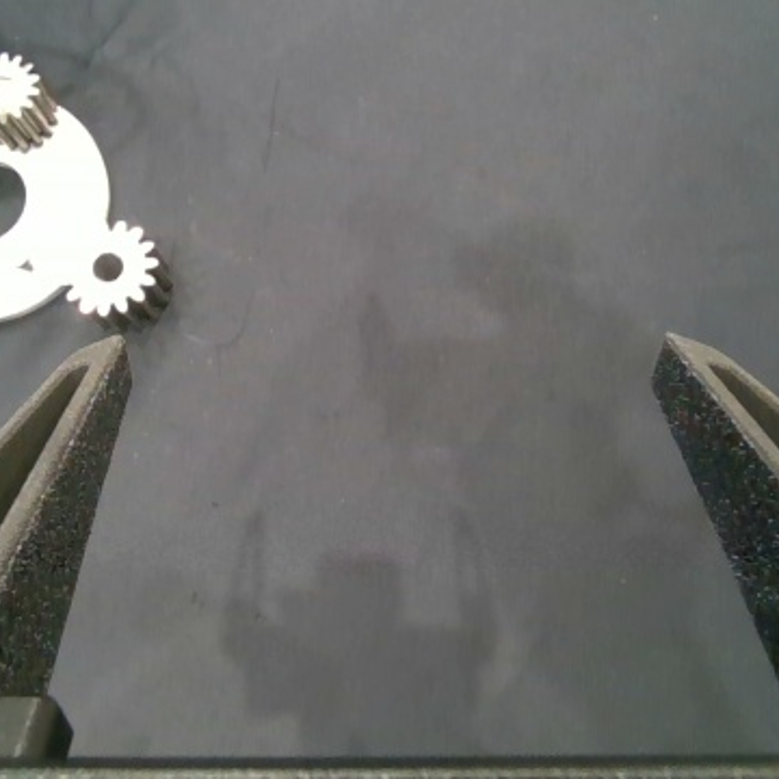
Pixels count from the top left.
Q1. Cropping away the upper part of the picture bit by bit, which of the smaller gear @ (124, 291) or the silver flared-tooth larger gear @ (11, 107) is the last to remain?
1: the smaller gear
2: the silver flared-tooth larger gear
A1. 1

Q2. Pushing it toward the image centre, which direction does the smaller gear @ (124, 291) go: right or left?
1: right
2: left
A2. 1

